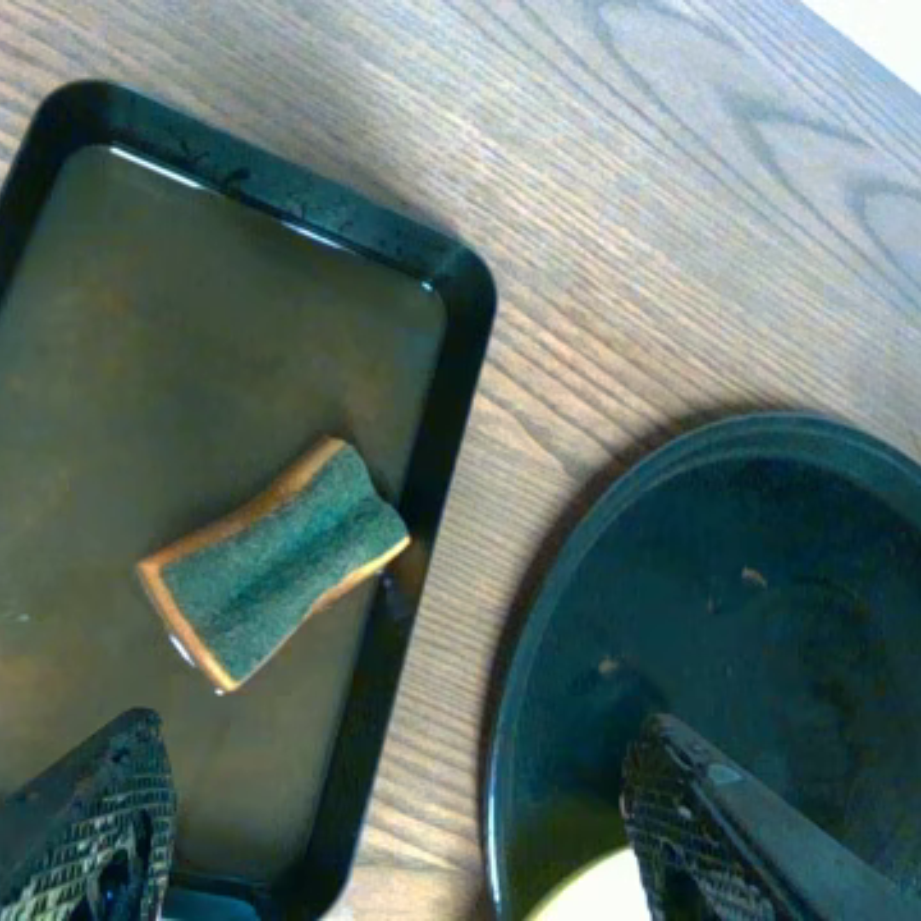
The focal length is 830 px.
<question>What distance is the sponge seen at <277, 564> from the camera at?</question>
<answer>It's 31.3 centimeters away.</answer>
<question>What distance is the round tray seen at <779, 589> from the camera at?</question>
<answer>It's 42.6 centimeters away.</answer>
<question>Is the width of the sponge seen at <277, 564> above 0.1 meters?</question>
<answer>No.</answer>
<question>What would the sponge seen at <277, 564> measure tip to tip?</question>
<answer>Looks like 9.5 centimeters.</answer>
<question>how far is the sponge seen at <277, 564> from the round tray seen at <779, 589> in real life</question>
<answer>My estimate is 26.7 centimeters.</answer>
